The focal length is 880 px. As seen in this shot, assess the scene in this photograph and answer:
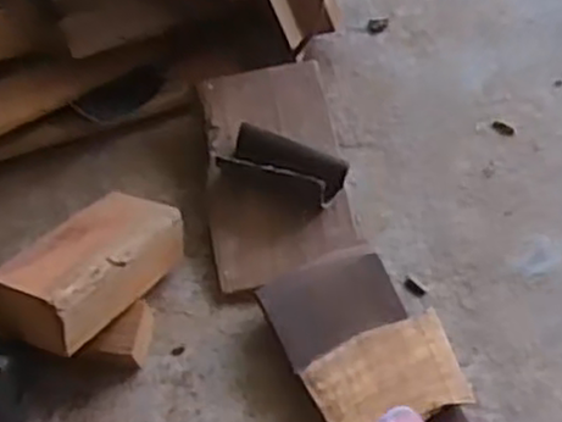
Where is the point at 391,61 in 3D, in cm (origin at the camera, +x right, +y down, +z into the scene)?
(10.8, -14.6, 86.5)

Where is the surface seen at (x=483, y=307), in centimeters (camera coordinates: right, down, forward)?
(16.4, 7.9, 70.6)

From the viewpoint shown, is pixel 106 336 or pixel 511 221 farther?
pixel 511 221

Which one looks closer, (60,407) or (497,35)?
(60,407)

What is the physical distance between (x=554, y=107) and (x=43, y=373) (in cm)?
50.4

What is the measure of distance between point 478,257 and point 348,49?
26.6cm

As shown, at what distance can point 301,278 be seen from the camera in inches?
27.18

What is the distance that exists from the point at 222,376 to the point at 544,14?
1.624ft

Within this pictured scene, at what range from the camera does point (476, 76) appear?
2.751 ft

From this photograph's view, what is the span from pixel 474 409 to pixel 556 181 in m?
0.232

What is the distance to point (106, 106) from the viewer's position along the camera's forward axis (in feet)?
2.650

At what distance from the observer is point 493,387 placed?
0.669 metres

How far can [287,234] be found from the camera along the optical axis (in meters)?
0.734

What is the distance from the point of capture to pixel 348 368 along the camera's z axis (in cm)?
64.0

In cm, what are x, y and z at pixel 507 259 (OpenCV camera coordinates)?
(19.0, 4.0, 72.9)

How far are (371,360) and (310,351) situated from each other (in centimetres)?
5.0

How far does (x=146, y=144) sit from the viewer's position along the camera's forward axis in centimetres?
81.8

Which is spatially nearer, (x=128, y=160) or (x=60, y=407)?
(x=60, y=407)

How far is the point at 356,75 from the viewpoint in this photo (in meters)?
0.858

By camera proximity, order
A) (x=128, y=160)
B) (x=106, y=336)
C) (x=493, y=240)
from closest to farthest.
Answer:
(x=106, y=336), (x=493, y=240), (x=128, y=160)

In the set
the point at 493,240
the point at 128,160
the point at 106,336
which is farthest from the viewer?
the point at 128,160

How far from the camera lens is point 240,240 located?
0.742 meters

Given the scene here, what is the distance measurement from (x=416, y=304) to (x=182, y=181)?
245 mm
